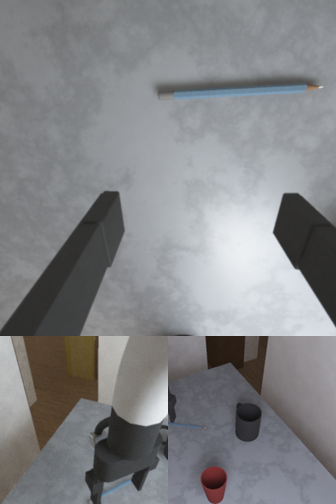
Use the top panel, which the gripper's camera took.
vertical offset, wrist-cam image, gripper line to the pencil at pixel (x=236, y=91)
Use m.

0.054 m up

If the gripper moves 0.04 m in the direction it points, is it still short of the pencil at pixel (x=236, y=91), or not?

yep

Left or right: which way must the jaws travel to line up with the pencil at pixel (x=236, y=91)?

right

